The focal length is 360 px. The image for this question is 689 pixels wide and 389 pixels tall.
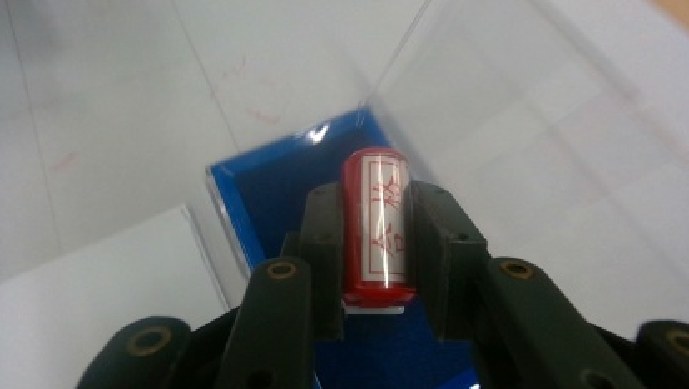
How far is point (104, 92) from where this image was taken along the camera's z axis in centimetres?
20.0

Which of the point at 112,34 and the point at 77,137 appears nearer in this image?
the point at 77,137

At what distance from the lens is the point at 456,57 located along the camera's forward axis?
223 millimetres

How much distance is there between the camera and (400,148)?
194 mm

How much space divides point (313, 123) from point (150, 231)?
0.10m

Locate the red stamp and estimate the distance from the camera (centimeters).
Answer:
(375,225), 9.0 centimeters

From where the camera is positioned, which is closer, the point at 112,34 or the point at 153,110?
the point at 153,110

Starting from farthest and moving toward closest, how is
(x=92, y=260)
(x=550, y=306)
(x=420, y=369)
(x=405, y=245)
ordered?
(x=92, y=260), (x=420, y=369), (x=405, y=245), (x=550, y=306)

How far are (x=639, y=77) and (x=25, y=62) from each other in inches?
14.58

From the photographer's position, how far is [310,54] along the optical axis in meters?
0.22

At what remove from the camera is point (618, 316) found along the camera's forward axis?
16.4 centimetres

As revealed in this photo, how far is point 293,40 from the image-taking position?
22.3 cm

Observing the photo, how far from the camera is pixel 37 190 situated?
0.17 m

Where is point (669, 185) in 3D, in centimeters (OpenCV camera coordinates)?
(17.5, -0.5, 19.4)

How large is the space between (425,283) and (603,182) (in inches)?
6.48

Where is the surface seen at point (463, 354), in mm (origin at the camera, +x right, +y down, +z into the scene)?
(46, 62, 139)

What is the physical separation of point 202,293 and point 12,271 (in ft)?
0.28

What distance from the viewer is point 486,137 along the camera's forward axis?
0.656 feet
